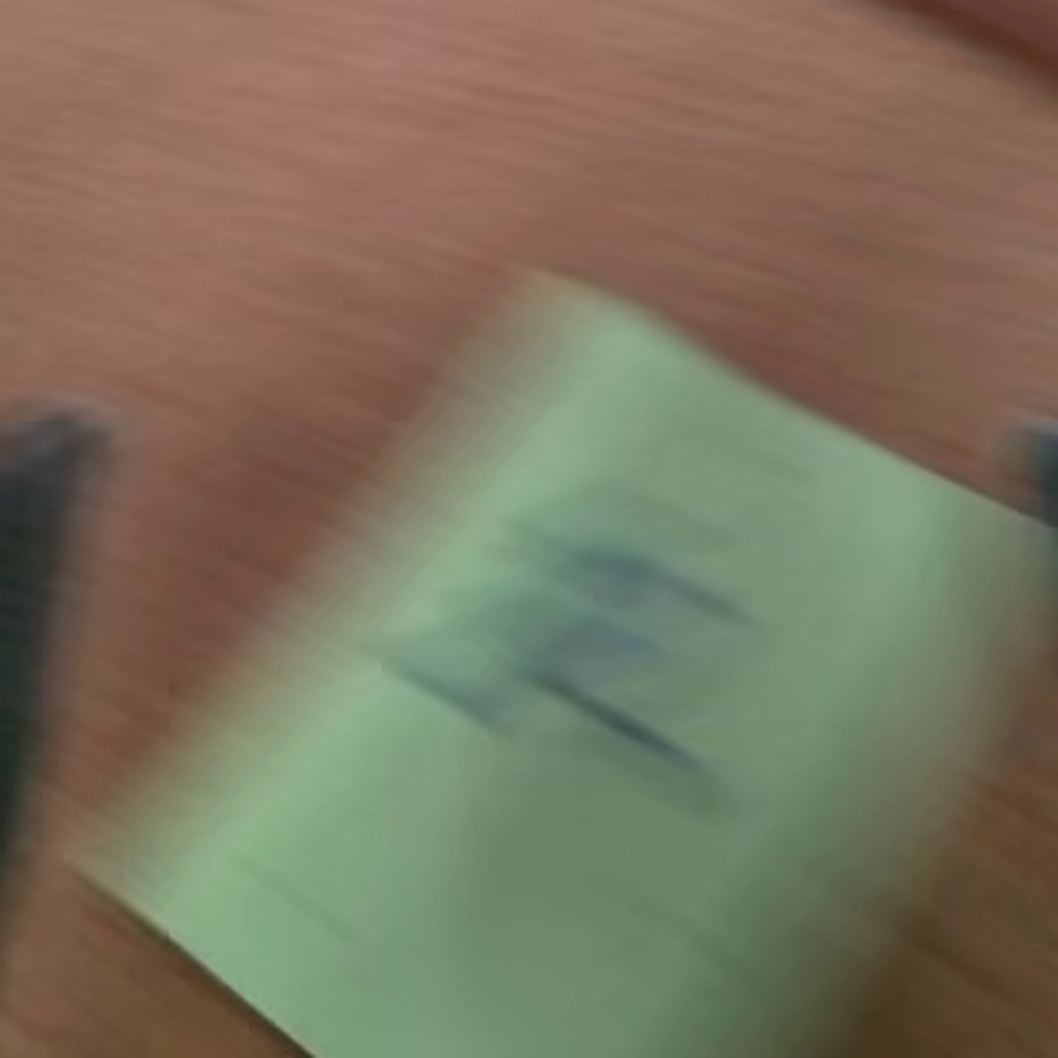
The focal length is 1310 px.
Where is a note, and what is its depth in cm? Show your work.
Pixel: (615, 734)
Edges: (300, 605), (884, 920)
Apparent size = √((884 - 300)² + (920 - 605)²) = 664 px
Real size ≈ 6.0 cm
Distance from the camera = focal length · real size / apparent size = 1310 · 6.0 / 664 = 11.8 cm
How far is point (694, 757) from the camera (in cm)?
11.8
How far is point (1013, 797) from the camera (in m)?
0.11
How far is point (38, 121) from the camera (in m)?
0.18
